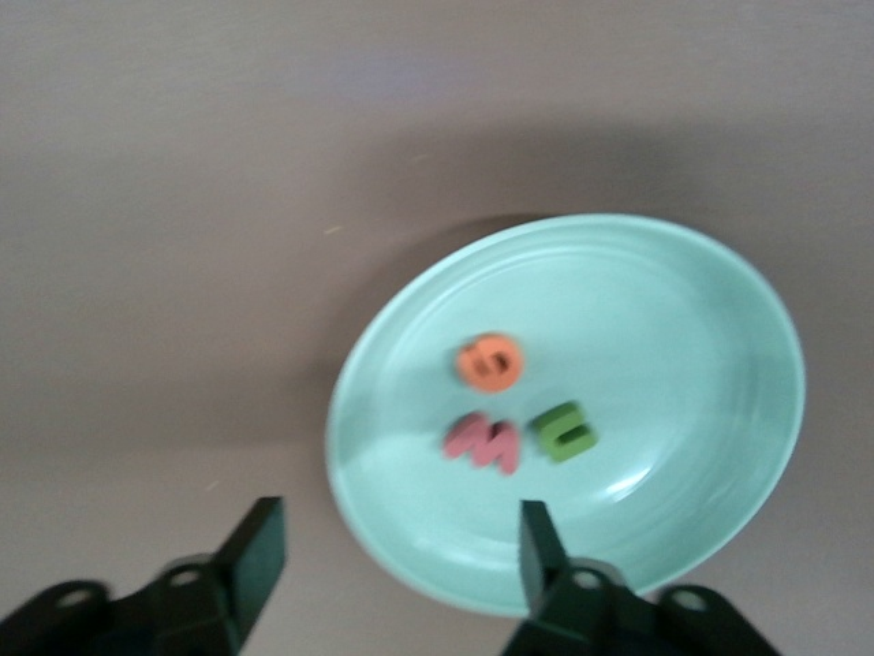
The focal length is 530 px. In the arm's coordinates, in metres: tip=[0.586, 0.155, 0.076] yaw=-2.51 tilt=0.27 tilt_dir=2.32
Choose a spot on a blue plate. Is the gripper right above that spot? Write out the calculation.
Blue plate: pixel (642, 321)
Spot straight below the gripper: (408, 404)
Offset right in the image ≈ 0.100 m
Offset up in the image ≈ 0.036 m
Image right, in the arm's axes = (cos(yaw), sin(yaw)) = (cos(-2.51), sin(-2.51)) = (-0.807, -0.590)
Image up, in the arm's axes = (-sin(yaw), cos(yaw)) = (0.590, -0.807)
Move = offset right × image right + offset up × image up = 0.100 × (-0.807, -0.590) + 0.036 × (0.590, -0.807) = (-0.059, -0.088) m
Goal = tip + move = (0.586, 0.155) + (-0.059, -0.088) = (0.527, 0.067) m
Distance to move = √((-0.059)² + (-0.088)²) = 0.106 m
Lined up (within 0.02 m)? 0.106 ≥ 0.02, so no
